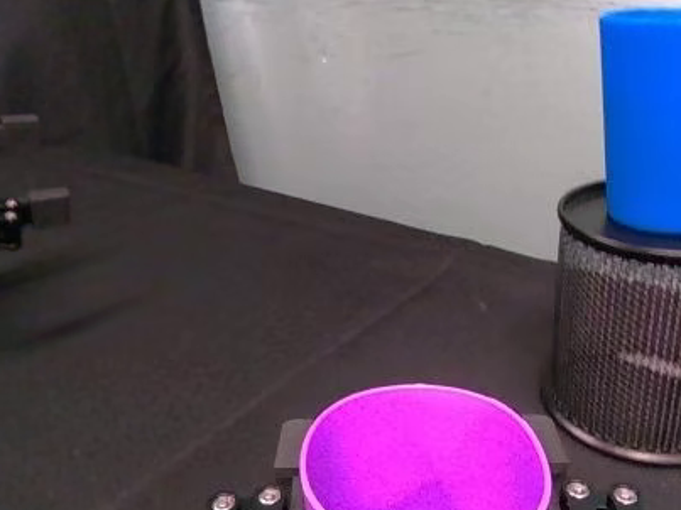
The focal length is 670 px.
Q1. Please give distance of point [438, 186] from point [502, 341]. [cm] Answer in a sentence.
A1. The 3D distance between point [438, 186] and point [502, 341] comes to 51.7 cm.

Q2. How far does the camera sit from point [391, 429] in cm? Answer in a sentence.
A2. From the lens, point [391, 429] is about 16.4 cm away.

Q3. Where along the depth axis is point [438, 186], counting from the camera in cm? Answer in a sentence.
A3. From the lens, point [438, 186] is about 86.6 cm away.

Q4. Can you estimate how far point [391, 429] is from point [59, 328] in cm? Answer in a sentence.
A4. Taking depth into account, point [59, 328] and point [391, 429] are 30.7 cm apart.

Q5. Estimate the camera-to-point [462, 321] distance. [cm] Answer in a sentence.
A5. Point [462, 321] is at a depth of 39.0 cm.

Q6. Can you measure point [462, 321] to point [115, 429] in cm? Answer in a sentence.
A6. distance from point [462, 321] to point [115, 429] is roughly 19.5 cm

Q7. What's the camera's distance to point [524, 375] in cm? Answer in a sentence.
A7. Along the camera's viewing axis, point [524, 375] is 34.1 cm out.

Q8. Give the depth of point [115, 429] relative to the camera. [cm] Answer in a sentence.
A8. In camera coordinates, point [115, 429] has a depth of 32.0 cm.

